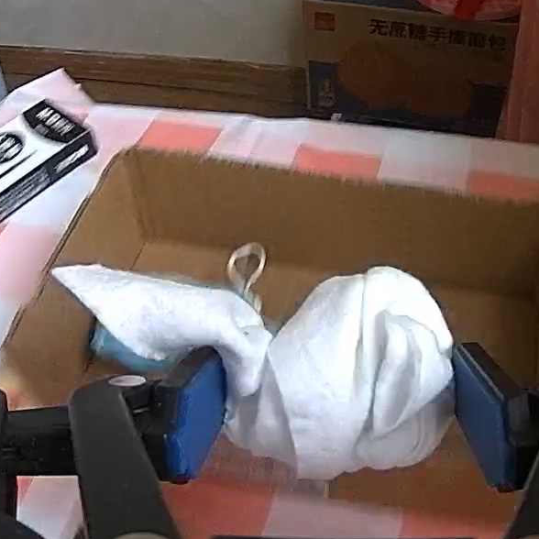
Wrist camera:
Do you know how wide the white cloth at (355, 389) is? That'd be about 4.5 cm.
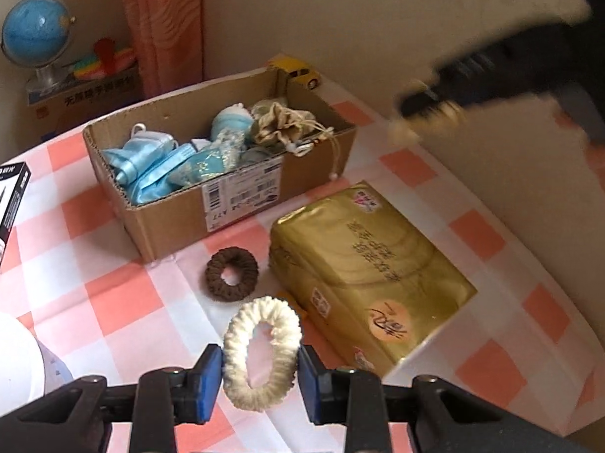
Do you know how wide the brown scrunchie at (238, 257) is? That'd be about 4.2 cm.
